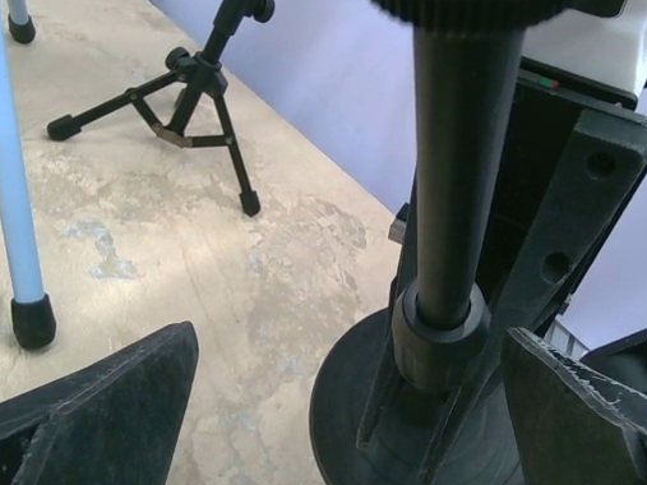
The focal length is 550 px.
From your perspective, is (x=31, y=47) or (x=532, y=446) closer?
(x=532, y=446)

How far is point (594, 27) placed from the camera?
0.15 m

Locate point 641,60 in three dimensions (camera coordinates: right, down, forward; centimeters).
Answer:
(9.3, -5.3, 15.2)

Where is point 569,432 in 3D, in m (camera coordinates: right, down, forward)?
(0.043, 0.033, 0.093)

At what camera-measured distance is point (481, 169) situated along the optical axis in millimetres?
72

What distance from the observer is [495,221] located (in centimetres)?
18.0

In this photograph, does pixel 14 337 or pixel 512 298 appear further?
pixel 14 337

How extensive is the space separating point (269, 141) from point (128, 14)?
0.778 ft

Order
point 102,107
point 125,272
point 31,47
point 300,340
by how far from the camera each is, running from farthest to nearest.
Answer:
point 31,47 > point 102,107 > point 300,340 > point 125,272

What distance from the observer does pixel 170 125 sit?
0.49m

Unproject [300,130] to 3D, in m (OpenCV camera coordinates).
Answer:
(-0.029, -0.150, 0.751)

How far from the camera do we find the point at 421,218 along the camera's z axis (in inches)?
3.47

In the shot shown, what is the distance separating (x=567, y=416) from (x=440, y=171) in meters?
0.05

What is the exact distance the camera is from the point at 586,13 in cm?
15.1

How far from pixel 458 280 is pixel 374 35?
0.62 metres

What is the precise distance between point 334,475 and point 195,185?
315 millimetres

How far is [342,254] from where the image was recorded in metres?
0.53

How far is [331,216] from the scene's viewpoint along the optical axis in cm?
57.4

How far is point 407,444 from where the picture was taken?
22.1cm

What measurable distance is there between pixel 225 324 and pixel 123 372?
282 mm

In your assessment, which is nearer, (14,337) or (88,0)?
(14,337)

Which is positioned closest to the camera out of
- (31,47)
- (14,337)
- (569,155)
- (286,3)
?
(569,155)

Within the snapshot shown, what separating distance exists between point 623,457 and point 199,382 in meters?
0.30
